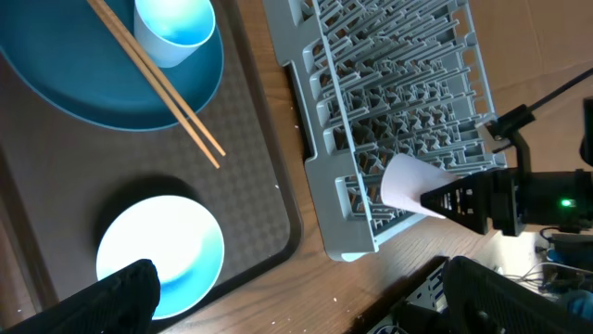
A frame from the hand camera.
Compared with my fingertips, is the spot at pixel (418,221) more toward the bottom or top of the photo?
The spot at pixel (418,221) is closer to the top edge than the fingertips.

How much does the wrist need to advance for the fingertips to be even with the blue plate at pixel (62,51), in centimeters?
About 25.5 cm, forward only.

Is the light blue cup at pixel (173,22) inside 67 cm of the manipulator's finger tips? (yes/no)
yes

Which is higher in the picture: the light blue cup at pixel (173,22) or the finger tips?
The light blue cup at pixel (173,22) is higher in the picture.

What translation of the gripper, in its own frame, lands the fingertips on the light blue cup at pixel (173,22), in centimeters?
The gripper should go 14.4 cm left, 7.0 cm up and 31.1 cm forward.

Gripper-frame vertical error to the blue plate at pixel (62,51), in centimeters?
About 4.4 cm up.

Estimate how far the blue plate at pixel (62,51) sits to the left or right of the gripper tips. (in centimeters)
24.3 cm left.

